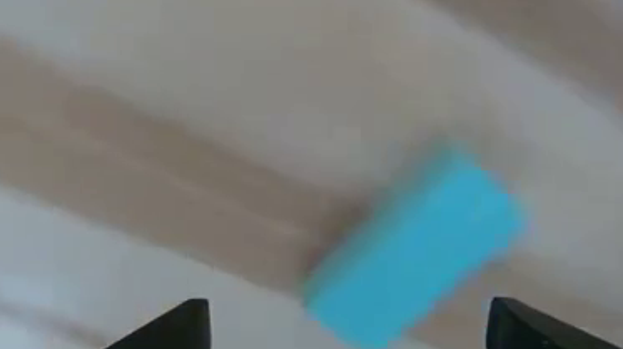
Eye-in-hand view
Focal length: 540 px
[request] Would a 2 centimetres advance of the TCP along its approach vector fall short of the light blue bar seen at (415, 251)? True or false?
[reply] true
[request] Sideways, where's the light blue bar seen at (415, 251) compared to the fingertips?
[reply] The lateral offset of the light blue bar seen at (415, 251) from the gripper fingertips is 1.8 centimetres right.
